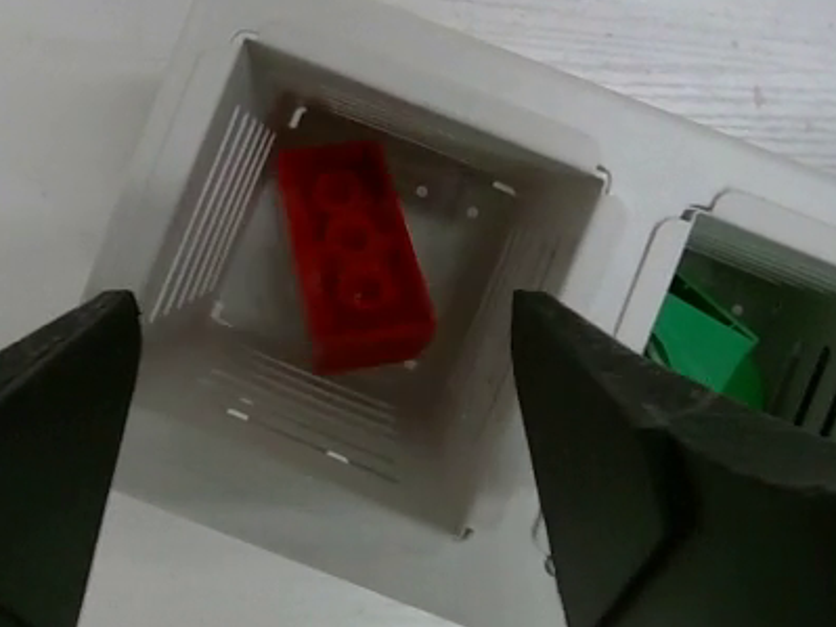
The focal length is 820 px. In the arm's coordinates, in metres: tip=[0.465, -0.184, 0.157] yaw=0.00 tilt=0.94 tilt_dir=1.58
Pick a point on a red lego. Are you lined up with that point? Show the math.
Red lego: pixel (361, 282)
Where the gripper would land, going straight down: (330, 294)
Error right in the image ≈ 0.008 m
Error up in the image ≈ 0.003 m
Image right, in the arm's axes = (cos(yaw), sin(yaw)) = (cos(0.00), sin(0.00)) = (1.000, 0.000)
Image up, in the arm's axes = (-sin(yaw), cos(yaw)) = (0.000, 1.000)
Move = error right × image right + error up × image up = 0.008 × (1.000, 0.000) + 0.003 × (0.000, 1.000) = (0.008, 0.003) m
Goal = tip + move = (0.465, -0.184) + (0.008, 0.003) = (0.473, -0.181) m
Length of the move = √(0.008² + 0.003²) = 0.009 m
Lined up (within 0.02 m)? 0.009 < 0.02, so yes
